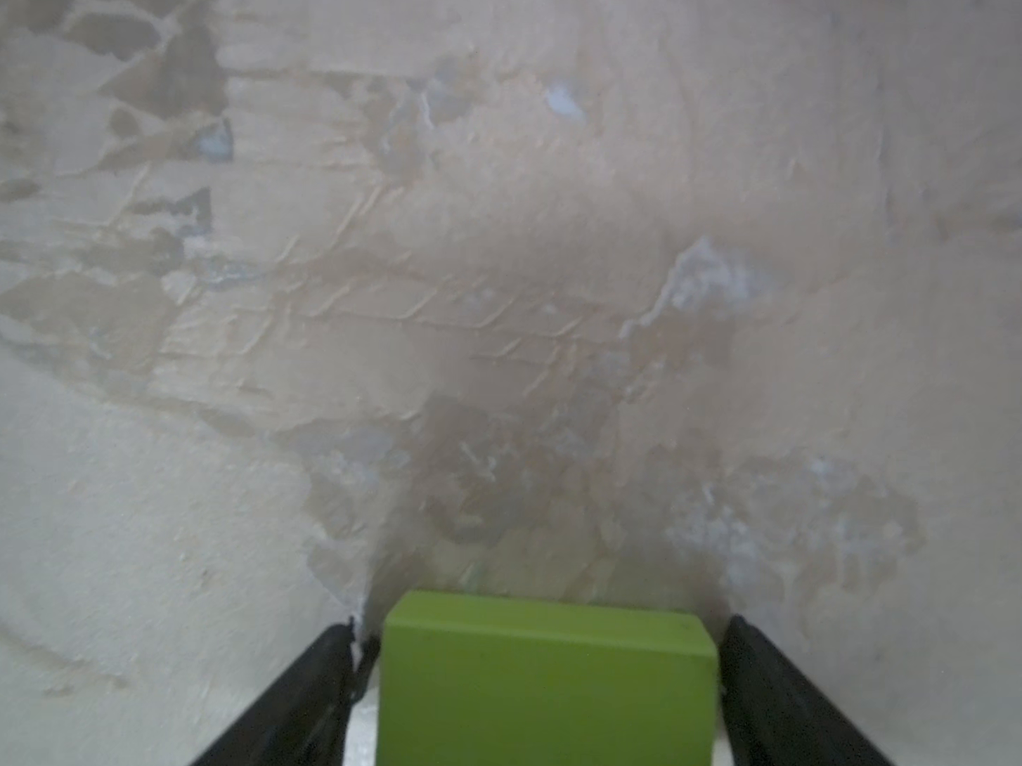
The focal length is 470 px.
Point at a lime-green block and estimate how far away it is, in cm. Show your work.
Location: (554, 705)
Edges: (380, 690), (715, 719)
Span in the image = sqrt((715 - 380)^2 + (719 - 690)^2) = 336 px
True span: about 5.8 cm
Depth = focal length * true span / span in the image = 470 * 5.8 / 336 = 8.1 cm
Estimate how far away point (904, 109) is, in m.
0.097
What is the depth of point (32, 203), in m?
0.104
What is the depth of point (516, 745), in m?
0.082
